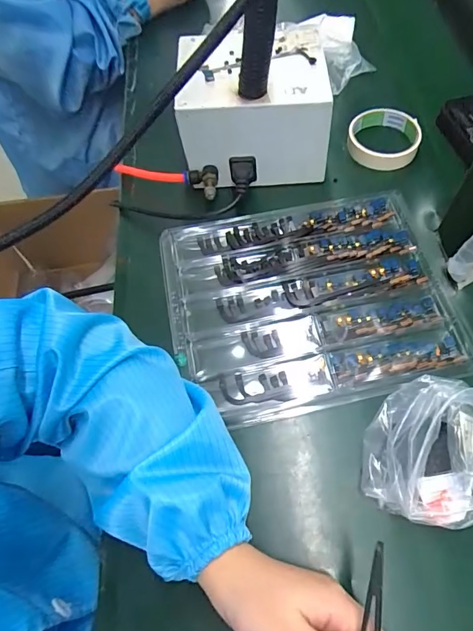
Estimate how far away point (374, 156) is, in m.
0.50
